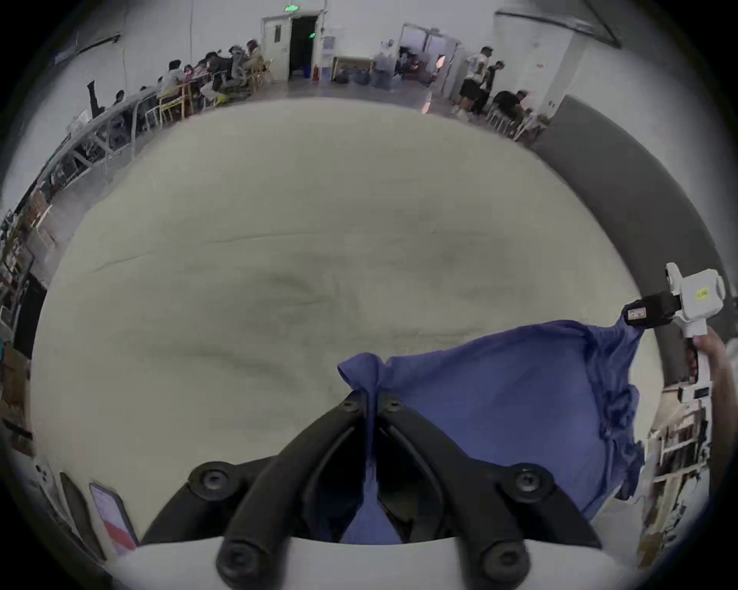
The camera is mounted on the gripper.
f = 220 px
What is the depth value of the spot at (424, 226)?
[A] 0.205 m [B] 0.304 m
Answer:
B
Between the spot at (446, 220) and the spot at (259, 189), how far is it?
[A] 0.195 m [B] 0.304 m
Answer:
B
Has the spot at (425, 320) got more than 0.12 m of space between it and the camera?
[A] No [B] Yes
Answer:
B
